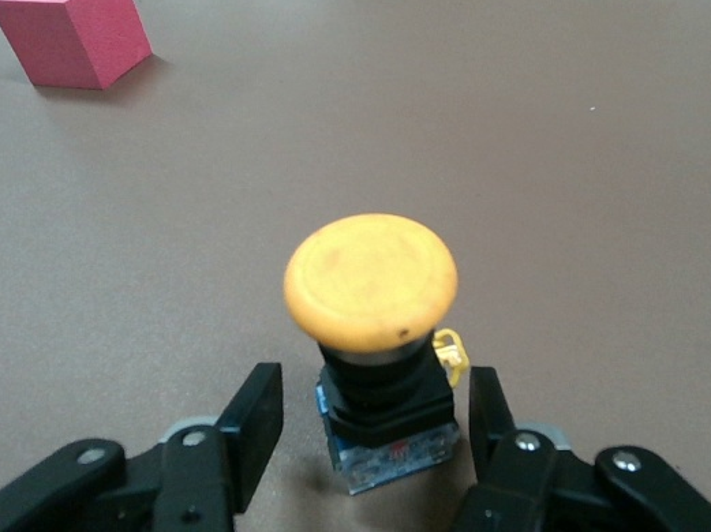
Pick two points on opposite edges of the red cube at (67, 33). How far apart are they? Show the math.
Physical span ≈ 8.2 cm
Endpoints: (17, 55), (135, 5)
Apparent span = √((135 - 17)² + (55 - 5)²) = 128 px
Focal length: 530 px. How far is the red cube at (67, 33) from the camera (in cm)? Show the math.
Depth = focal length × physical span / apparent span = 530 × 8.2 / 128 = 34.0 cm
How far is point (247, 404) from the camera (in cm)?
13.2
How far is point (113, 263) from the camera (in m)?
0.231
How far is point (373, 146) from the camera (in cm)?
29.1
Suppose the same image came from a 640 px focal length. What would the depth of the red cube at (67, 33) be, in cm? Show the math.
Depth = focal length × physical span / apparent span = 640 × 8.2 / 128 = 41.0 cm
